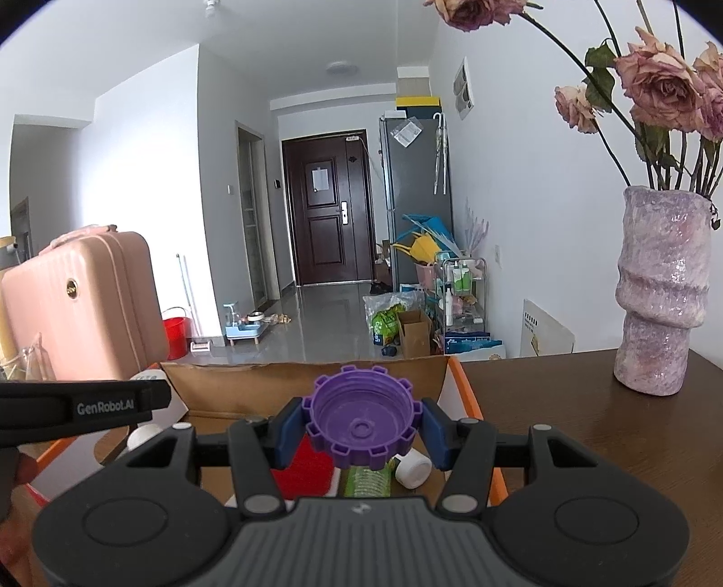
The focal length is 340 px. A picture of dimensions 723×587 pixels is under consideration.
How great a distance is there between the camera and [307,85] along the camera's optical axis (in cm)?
330.6

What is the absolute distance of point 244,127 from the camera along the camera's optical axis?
2968 millimetres

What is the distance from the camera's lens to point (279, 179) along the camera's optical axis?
4.109 m

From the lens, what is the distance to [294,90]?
3408mm

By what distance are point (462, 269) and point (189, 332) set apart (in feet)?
7.585

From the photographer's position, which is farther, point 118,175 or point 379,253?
point 379,253

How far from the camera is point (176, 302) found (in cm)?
260.4

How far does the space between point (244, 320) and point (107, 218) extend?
172.0 cm

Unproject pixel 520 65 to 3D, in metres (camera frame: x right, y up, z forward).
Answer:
(0.591, 0.979, 0.868)

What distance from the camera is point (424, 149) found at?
2502mm

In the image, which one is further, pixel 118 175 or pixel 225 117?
pixel 225 117

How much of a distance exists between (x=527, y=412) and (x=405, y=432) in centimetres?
25.1

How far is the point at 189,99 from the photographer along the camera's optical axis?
6.596 ft

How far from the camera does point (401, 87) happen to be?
290.7 centimetres

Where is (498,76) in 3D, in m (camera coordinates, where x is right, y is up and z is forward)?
(0.604, 1.112, 1.093)

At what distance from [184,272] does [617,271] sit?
9.240ft

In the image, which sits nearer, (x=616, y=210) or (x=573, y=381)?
(x=573, y=381)

